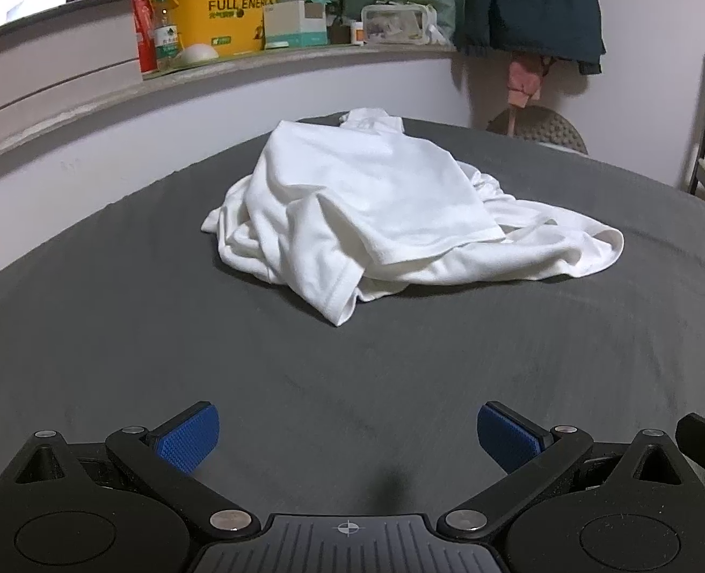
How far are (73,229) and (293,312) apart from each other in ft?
1.119

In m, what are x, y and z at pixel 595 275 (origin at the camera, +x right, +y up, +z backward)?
(0.204, 0.012, -0.293)

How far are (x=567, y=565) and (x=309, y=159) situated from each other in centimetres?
32.3

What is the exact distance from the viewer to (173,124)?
505 millimetres

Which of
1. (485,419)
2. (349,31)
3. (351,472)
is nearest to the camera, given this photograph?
(485,419)

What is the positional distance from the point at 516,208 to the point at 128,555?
0.372 metres

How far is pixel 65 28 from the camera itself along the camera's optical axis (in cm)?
31.3

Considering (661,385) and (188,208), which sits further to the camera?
(188,208)

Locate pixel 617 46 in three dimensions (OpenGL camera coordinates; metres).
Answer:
(1.064, 0.980, -1.123)

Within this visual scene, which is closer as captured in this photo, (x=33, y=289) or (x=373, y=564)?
(x=373, y=564)

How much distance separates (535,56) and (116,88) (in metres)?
1.349

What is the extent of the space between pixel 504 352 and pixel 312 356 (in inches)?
4.54

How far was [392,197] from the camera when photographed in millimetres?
313

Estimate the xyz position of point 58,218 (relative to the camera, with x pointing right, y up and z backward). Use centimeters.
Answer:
(-37.2, 9.1, -40.3)

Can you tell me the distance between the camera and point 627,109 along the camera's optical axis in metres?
1.238

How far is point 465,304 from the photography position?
26.5 centimetres

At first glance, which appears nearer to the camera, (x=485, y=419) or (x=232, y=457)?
(x=485, y=419)

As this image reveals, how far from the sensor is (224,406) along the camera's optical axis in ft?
0.652

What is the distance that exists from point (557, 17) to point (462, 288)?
50.90 inches

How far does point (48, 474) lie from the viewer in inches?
2.79

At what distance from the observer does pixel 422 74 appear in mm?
1112

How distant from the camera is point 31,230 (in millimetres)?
374

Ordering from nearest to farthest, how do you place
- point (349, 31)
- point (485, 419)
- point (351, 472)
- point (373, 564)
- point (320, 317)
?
point (373, 564) < point (485, 419) < point (351, 472) < point (320, 317) < point (349, 31)
